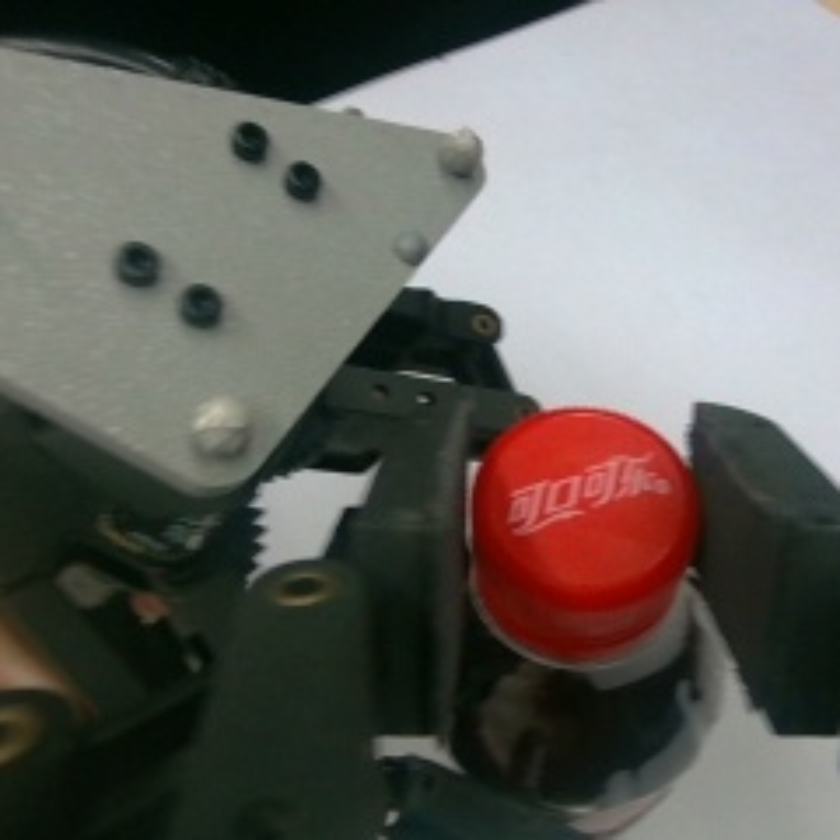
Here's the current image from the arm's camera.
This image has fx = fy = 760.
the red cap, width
Roughly 27 mm.
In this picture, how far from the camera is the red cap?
Somewhere near 94 mm.
